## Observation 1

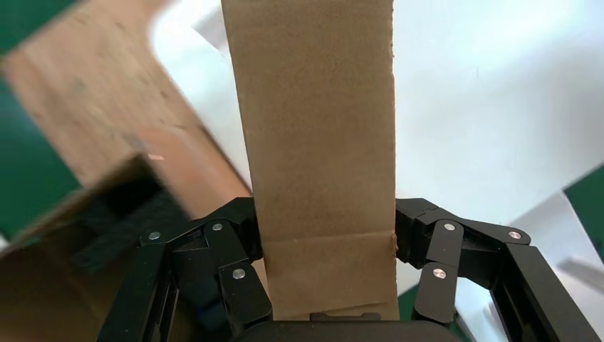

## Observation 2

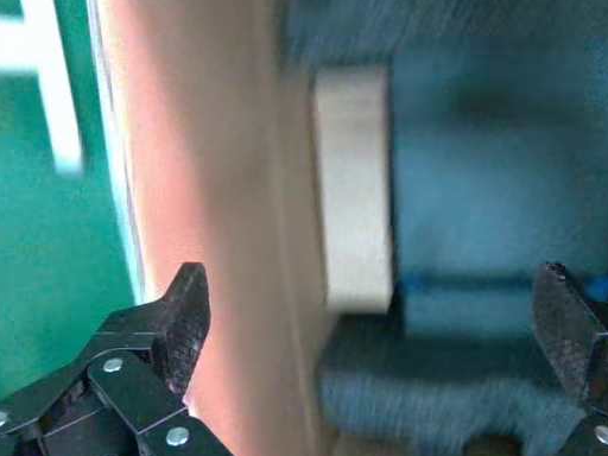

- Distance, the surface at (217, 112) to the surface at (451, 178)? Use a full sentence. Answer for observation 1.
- The straight-line distance between the surface at (217, 112) and the surface at (451, 178) is 15.7 inches.
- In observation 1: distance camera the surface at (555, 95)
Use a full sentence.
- The surface at (555, 95) appears at a camera distance of 19.4 inches.
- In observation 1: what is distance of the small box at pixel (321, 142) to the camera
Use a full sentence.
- Looking through the camera, the small box at pixel (321, 142) is about 4.5 inches away.
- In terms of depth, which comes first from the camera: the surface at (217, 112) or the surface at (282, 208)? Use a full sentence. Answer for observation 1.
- Weighing the surface at (217, 112) against the surface at (282, 208) for camera distance, the nearer is the surface at (282, 208).
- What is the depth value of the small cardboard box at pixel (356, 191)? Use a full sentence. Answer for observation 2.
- The small cardboard box at pixel (356, 191) has a depth from the camera of 16.2 inches.
